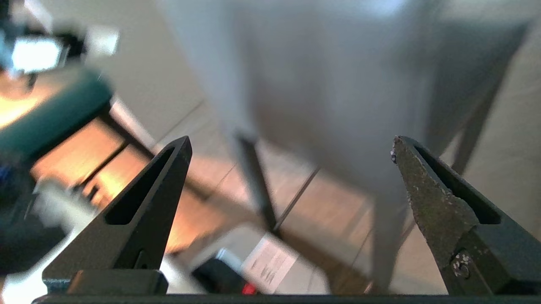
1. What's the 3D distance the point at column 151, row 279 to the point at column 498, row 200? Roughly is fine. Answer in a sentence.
The vector from the point at column 151, row 279 to the point at column 498, row 200 has a length of 1.00 m.
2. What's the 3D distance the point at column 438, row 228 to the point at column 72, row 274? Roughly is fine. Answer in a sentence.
The vector from the point at column 438, row 228 to the point at column 72, row 274 has a length of 0.10 m.
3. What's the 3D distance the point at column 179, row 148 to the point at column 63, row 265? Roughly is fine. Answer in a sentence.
The vector from the point at column 179, row 148 to the point at column 63, row 265 has a length of 0.06 m.
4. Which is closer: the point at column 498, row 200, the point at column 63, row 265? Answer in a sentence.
Of the point at column 498, row 200 and the point at column 63, row 265, the lower depth value goes to the point at column 63, row 265.
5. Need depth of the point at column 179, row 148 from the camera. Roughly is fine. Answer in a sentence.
Seen from the camera, the point at column 179, row 148 lies at a depth of 0.11 m.
